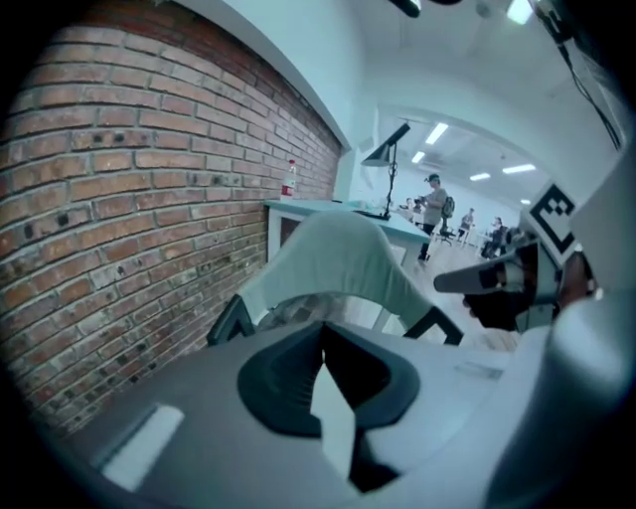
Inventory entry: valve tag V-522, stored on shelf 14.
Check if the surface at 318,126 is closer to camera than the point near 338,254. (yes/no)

No

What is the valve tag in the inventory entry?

V-522

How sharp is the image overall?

It is rather soft and slightly blurry, with fine details smeared.

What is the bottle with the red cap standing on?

The table by the brick wall.

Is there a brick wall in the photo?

Yes, on the left.

